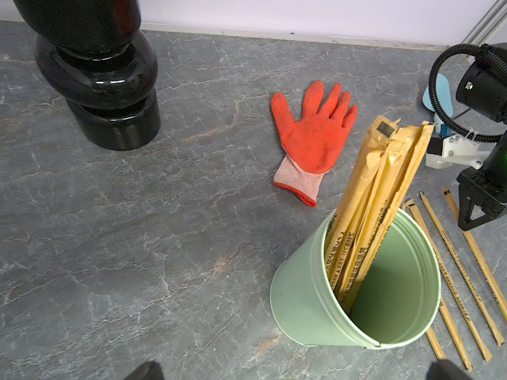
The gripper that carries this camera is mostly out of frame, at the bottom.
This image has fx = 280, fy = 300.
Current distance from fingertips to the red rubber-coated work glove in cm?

The gap from the gripper tips to the red rubber-coated work glove is around 37.1 centimeters.

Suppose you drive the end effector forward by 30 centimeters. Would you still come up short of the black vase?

Nope

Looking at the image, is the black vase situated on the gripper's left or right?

In the photo, the black vase is found to the left of the gripper.

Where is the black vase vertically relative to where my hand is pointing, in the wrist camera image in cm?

In the wrist view, the vertical jog that puts the tool tip in line with the black vase is 9.9 centimeters up.

